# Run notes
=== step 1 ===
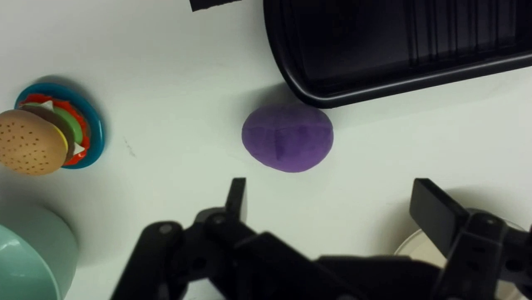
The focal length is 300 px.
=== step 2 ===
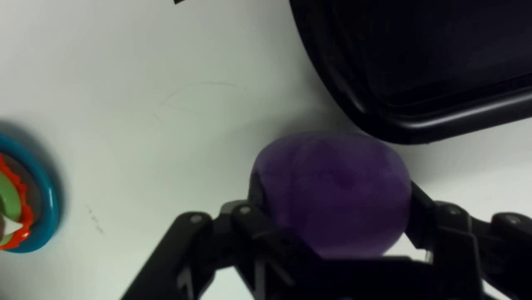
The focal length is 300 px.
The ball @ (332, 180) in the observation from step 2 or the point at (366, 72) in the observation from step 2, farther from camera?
the point at (366, 72) in the observation from step 2
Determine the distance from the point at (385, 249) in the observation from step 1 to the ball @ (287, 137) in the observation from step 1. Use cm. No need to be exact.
22 centimetres
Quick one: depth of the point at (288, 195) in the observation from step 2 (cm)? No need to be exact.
13 centimetres
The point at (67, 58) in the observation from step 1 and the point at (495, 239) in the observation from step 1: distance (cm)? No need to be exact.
38 centimetres
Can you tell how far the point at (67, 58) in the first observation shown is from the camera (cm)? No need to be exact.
32 centimetres
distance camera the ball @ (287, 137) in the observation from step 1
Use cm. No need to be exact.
25 centimetres
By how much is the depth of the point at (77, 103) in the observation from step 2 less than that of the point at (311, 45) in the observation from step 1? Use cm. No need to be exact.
8 centimetres
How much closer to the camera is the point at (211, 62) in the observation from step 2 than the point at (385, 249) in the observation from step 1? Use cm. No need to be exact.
18 centimetres
